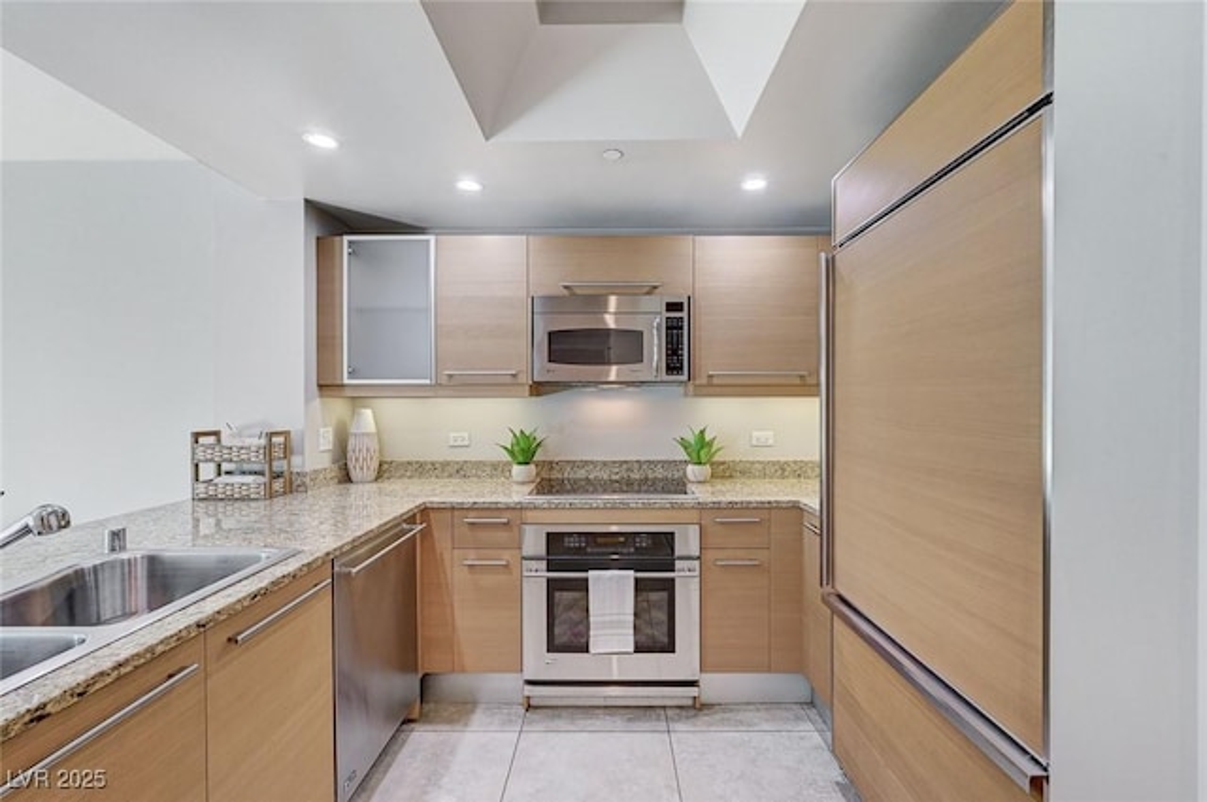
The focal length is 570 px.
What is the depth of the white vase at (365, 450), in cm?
289.8
